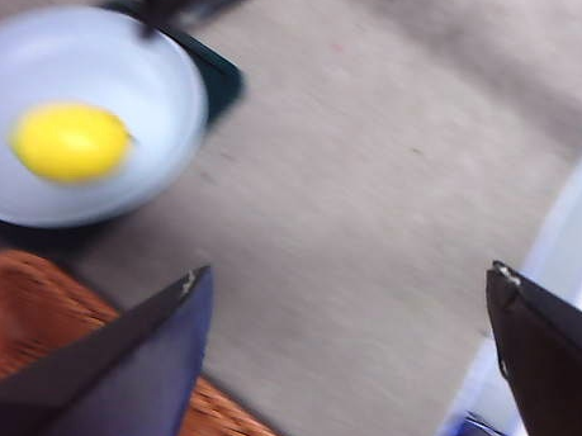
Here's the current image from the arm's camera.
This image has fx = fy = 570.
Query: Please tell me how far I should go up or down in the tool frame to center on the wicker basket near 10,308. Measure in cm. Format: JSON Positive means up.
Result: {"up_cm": -14.6}
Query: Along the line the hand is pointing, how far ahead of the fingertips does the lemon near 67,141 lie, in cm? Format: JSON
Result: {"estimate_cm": 28.5}
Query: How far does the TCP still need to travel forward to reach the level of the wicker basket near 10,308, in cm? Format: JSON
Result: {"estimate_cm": 20.5}
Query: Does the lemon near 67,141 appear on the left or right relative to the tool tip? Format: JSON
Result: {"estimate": "left"}
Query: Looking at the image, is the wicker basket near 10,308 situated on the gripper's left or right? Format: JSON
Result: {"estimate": "left"}
